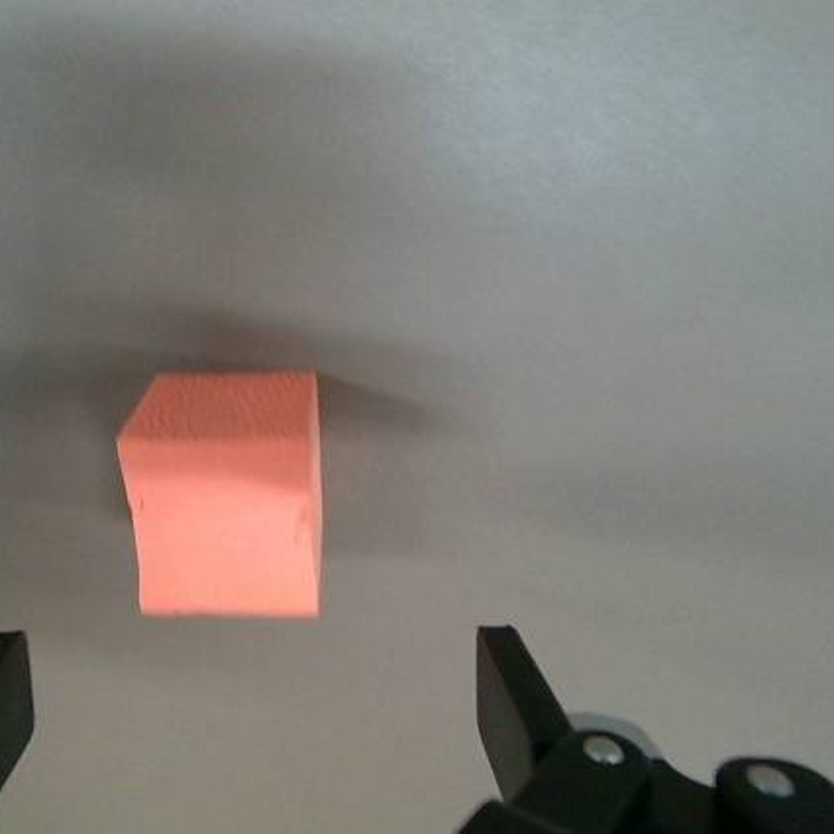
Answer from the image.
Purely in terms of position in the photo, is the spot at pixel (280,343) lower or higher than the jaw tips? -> Higher.
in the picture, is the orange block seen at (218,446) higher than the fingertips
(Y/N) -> Y.
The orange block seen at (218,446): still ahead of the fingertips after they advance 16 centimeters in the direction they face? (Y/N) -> N.
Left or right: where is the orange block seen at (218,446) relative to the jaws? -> Left.
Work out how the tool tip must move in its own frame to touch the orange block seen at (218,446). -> Left: 1.5 centimeters, then up: 2.7 centimeters, then forward: 7.3 centimeters.
